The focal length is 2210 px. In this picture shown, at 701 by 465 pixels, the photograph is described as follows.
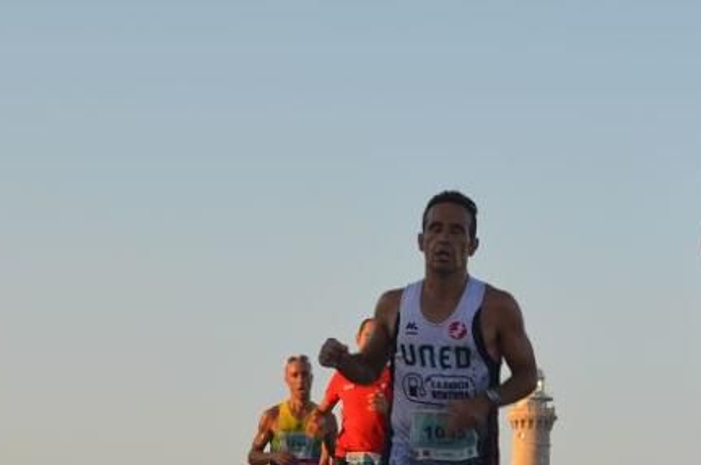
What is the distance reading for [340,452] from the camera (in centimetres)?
1516

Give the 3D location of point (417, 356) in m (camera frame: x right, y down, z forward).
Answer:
(0.28, 0.51, 9.13)

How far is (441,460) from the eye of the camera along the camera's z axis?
29.6 feet

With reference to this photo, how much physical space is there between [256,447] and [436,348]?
7.24 meters

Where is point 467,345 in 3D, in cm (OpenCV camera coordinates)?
(48, 47, 912)

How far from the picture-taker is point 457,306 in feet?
30.2

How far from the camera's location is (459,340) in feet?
29.9

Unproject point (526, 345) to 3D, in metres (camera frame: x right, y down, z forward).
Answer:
(0.74, 0.48, 9.29)

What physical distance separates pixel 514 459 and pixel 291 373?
177 ft

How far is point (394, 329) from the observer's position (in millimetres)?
9310

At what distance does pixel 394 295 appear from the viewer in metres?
9.43

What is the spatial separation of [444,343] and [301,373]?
23.7ft

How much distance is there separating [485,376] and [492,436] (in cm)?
26

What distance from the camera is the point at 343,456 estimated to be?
15078 millimetres

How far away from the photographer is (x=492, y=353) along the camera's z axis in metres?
9.16

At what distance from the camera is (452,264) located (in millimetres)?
9261
